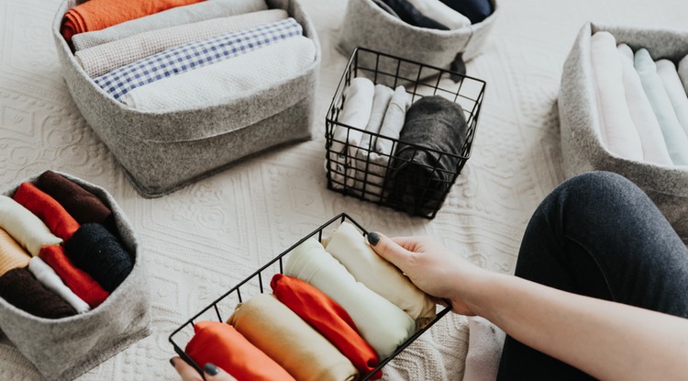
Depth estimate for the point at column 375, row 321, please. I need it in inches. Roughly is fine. 34 inches
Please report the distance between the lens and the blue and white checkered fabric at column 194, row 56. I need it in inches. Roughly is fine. 43 inches
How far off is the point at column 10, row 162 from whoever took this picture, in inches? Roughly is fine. 43 inches
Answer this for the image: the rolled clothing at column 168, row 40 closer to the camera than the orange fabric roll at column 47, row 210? no
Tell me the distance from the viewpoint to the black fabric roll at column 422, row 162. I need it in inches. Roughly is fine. 41 inches
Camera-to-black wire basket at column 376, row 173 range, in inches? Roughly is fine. 43 inches
